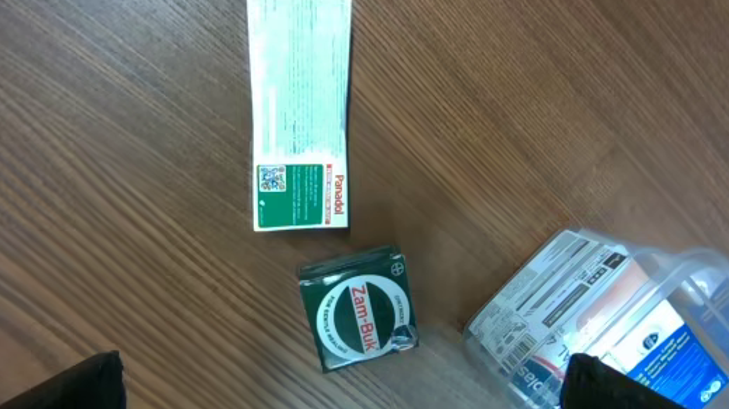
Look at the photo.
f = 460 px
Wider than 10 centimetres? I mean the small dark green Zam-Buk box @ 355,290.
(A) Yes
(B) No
(B)
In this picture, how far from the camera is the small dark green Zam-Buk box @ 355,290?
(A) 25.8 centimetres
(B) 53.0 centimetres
(A)
